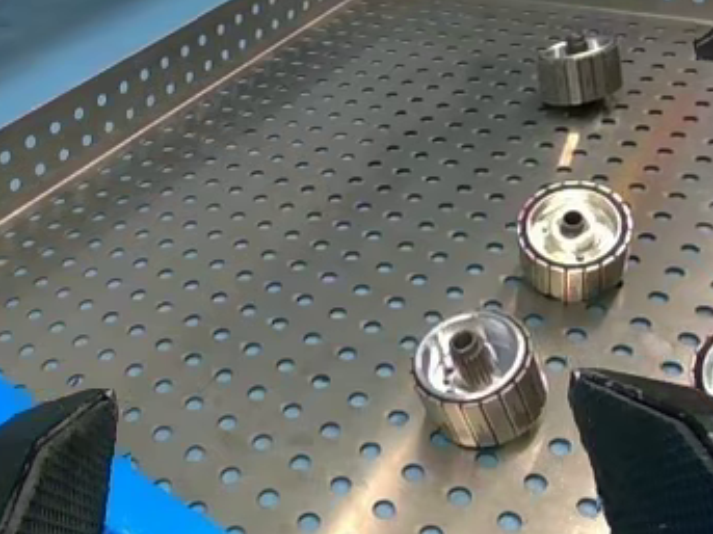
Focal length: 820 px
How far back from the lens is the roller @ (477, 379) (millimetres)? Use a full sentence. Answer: The distance between the lens and the roller @ (477, 379) is 252 millimetres.
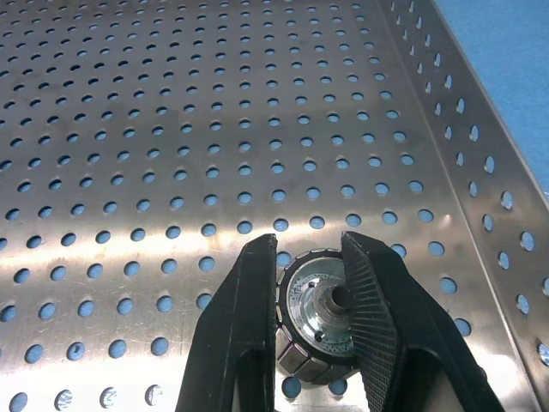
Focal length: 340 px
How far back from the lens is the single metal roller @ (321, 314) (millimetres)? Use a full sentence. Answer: The distance between the lens and the single metal roller @ (321, 314) is 93 millimetres.
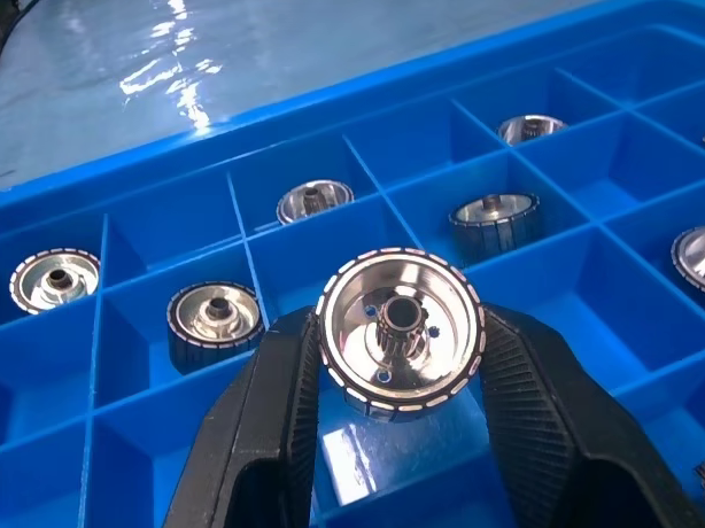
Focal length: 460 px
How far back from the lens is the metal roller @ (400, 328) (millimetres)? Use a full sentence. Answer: The distance between the lens and the metal roller @ (400, 328) is 89 millimetres.
